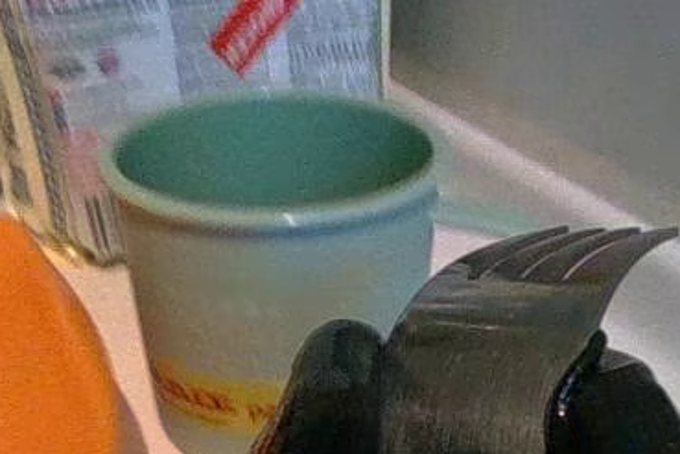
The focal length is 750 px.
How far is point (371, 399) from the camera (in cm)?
7.9
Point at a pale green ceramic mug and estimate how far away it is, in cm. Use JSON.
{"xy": [271, 250], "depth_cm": 15.4}
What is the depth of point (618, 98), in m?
0.250
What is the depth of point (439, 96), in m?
0.337
